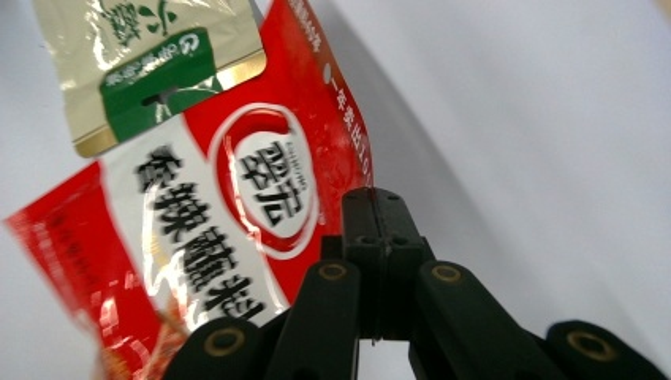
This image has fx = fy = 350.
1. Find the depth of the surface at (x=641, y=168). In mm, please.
around 189 mm
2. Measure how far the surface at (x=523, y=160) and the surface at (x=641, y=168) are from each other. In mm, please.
around 64 mm
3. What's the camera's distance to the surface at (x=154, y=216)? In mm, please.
around 188 mm
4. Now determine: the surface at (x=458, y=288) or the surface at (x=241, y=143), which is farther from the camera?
the surface at (x=241, y=143)
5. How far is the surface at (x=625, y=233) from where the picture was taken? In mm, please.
around 187 mm
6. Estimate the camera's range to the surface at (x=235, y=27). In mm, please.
around 201 mm
